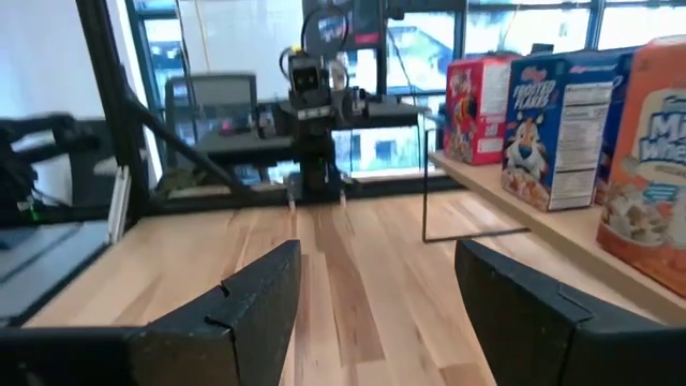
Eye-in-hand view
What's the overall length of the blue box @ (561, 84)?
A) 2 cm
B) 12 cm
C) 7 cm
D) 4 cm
B

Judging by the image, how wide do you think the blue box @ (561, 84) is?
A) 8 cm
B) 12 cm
A

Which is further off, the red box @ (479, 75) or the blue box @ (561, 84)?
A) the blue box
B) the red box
B

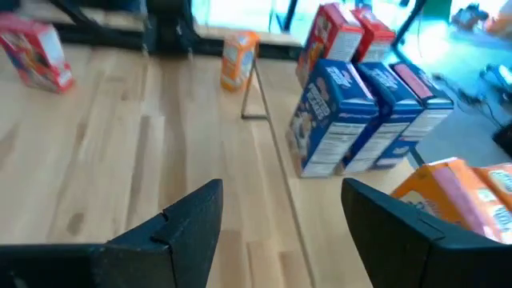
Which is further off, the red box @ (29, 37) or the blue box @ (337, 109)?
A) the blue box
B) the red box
B

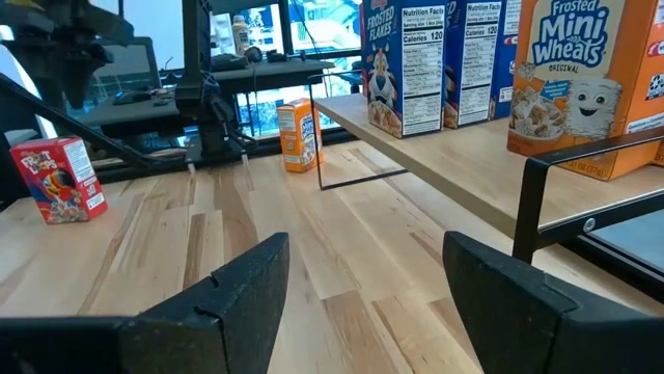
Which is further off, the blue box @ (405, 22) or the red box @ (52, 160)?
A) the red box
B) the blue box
A

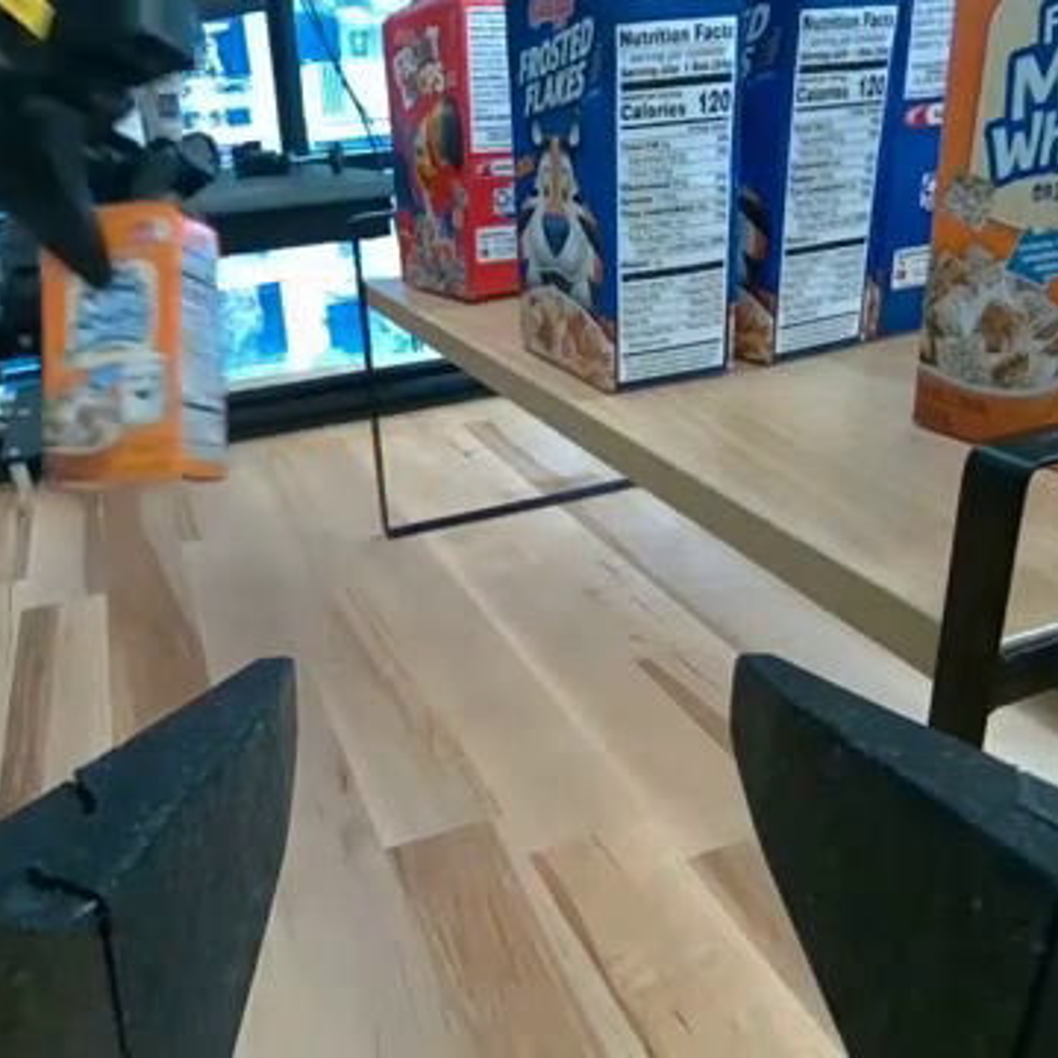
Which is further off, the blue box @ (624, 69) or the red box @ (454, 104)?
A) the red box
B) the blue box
A

